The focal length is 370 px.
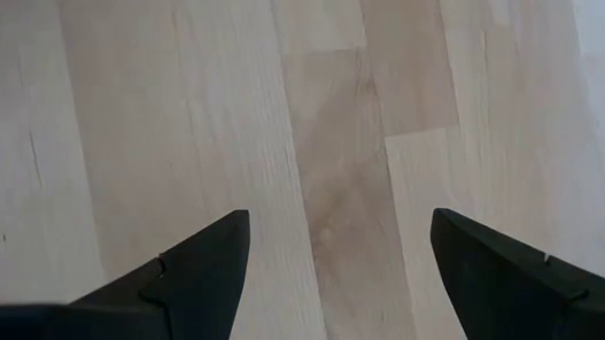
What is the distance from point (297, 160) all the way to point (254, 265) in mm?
54

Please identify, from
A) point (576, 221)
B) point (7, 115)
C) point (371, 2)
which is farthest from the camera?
point (576, 221)

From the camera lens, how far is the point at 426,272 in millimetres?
197

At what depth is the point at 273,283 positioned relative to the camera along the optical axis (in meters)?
0.179

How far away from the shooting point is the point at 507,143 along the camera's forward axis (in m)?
0.211

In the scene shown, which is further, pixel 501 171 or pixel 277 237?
pixel 501 171

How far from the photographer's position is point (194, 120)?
172 mm

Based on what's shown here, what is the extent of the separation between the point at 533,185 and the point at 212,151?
0.596 ft

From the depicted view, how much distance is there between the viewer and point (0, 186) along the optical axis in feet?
0.508

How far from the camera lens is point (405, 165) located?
196 millimetres

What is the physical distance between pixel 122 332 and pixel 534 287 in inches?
2.58

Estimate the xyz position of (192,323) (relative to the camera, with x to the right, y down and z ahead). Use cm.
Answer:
(-2.0, 2.8, 6.8)

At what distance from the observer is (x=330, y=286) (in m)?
0.185

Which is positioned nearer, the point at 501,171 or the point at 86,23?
the point at 86,23

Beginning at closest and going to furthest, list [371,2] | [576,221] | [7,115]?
[7,115]
[371,2]
[576,221]

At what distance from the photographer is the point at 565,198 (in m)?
0.219

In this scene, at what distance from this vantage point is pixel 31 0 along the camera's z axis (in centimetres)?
15.8

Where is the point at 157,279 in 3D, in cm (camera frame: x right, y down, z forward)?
(-2.5, 1.9, 6.6)

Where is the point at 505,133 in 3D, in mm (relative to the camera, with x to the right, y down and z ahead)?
(117, -21, 210)

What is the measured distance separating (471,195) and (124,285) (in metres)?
0.187

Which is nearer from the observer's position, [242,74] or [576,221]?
[242,74]

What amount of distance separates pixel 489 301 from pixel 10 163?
7.11 inches

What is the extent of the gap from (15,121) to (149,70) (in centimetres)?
5.8
